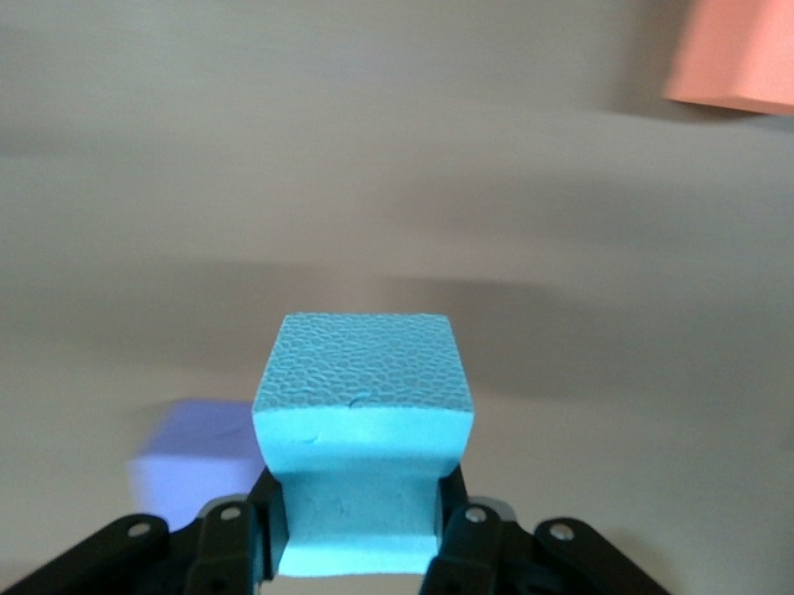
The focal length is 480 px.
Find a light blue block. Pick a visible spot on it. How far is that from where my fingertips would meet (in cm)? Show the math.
Where the fingertips would meet: at (368, 474), depth ≈ 16.4 cm
Light blue block: at (365, 409), depth ≈ 12.6 cm
Forward = object depth - fingertip depth = 12.6 - 16.4 = -3.8 cm
Right of the fingertips ≈ 0.2 cm
Down from the fingertips ≈ -3.1 cm
Distance = sqrt(forward^2 + right^2 + down^2) = sqrt((-3.8)^2 + 0.2^2 + (-3.1)^2) = 4.9 cm
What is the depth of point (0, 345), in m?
0.323
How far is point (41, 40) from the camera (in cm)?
25.4
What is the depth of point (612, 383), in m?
0.320
